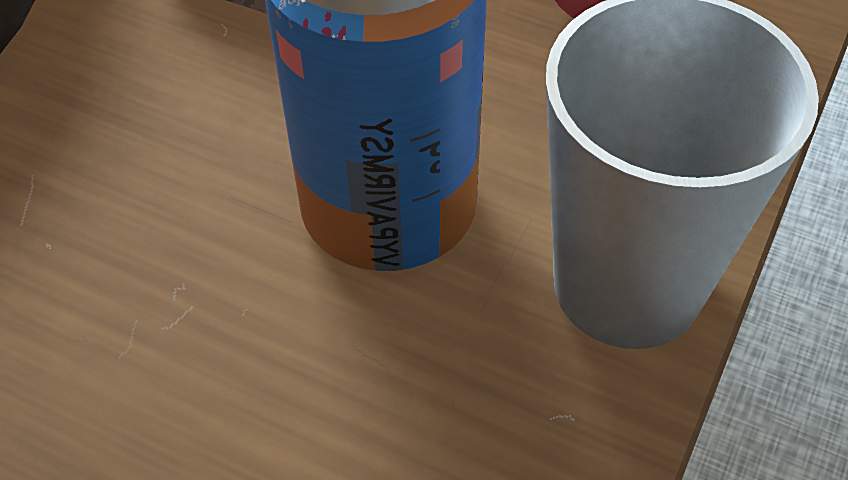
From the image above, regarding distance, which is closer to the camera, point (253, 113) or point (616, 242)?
point (616, 242)

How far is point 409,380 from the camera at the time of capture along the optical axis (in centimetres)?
35.4

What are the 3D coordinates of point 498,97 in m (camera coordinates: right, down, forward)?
(0.029, -0.055, 0.426)

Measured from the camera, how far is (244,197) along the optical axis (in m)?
0.40

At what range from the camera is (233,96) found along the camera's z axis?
1.402 ft

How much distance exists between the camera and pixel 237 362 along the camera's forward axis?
0.36 metres

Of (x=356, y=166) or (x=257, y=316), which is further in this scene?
(x=257, y=316)

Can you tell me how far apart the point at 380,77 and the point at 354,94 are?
10mm

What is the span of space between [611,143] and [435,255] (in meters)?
0.07

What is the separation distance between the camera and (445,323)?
366 mm

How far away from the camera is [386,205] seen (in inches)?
13.46

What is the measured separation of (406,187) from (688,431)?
11.7 cm

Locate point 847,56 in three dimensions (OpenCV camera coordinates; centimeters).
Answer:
(50.8, -22.0, 131.4)

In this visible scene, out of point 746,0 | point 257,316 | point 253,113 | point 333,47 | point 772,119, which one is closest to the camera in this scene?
point 333,47

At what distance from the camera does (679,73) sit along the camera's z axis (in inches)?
13.07

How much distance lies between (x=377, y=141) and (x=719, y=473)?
78.4 centimetres

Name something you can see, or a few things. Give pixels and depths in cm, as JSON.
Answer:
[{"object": "cup", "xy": [671, 121], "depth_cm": 34.6}]

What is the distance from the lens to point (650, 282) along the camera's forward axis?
12.55 inches
